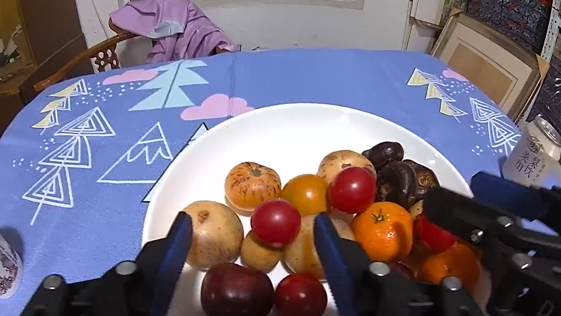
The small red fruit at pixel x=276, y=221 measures 3 cm across.
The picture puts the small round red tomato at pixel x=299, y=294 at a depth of 12 cm.
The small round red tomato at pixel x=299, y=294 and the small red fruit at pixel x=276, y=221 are 4 cm apart.
